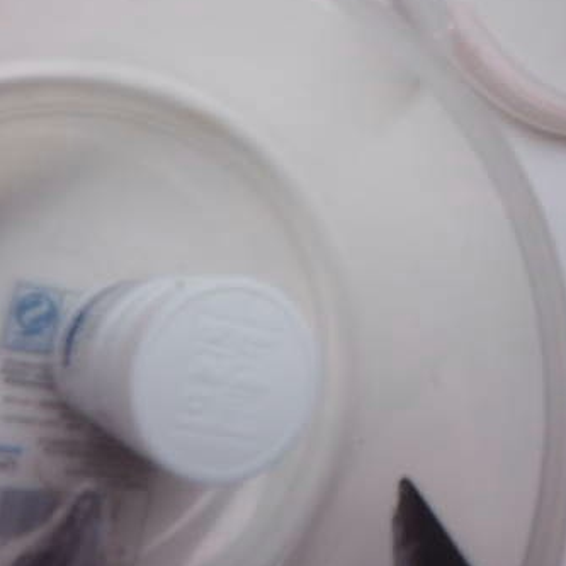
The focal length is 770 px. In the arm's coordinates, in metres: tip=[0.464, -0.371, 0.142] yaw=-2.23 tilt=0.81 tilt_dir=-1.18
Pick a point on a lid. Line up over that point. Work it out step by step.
Lid: pixel (60, 104)
Going straight down, the gripper lands at: (190, 484)
Error right in the picture ≈ -0.014 m
Error up in the picture ≈ 0.073 m
Picture right, in the arm's axes = (cos(yaw), sin(yaw)) = (cos(-2.23), sin(-2.23)) = (-0.612, -0.790)
Picture up, in the arm's axes = (-sin(yaw), cos(yaw)) = (0.790, -0.612)
Move = error right × picture right + error up × picture up = -0.014 × (-0.612, -0.790) + 0.073 × (0.790, -0.612) = (0.066, -0.034) m
New position = tip + move = (0.464, -0.371) + (0.066, -0.034) = (0.530, -0.405) m
Length of the move = √(0.066² + (-0.034)²) = 0.074 m
Already lined up (within 0.02 m)? 0.074 ≥ 0.02, so no
